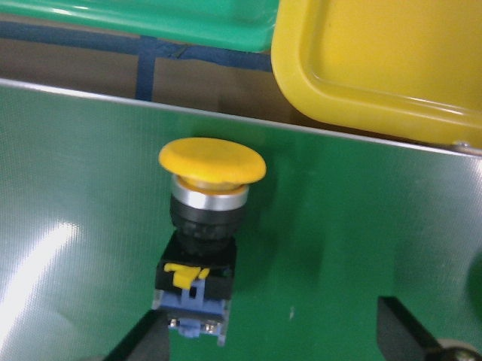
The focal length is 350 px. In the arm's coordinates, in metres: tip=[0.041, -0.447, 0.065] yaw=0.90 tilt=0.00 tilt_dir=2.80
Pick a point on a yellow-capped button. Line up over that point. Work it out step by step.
Yellow-capped button: at (209, 163)
Spot straight below the gripper: (268, 306)
Offset right in the picture ≈ -0.021 m
Offset up in the picture ≈ 0.067 m
Picture right, in the arm's axes = (cos(yaw), sin(yaw)) = (cos(0.90), sin(0.90)) = (0.622, 0.783)
Picture up, in the arm's axes = (-sin(yaw), cos(yaw)) = (-0.783, 0.622)
Move = offset right × picture right + offset up × picture up = -0.021 × (0.622, 0.783) + 0.067 × (-0.783, 0.622) = (-0.066, 0.025) m
Goal = tip + move = (0.041, -0.447) + (-0.066, 0.025) = (-0.025, -0.422) m
Distance to move = √((-0.066)² + 0.025²) = 0.071 m
Lined up already (within 0.02 m)? 0.071 ≥ 0.02, so no
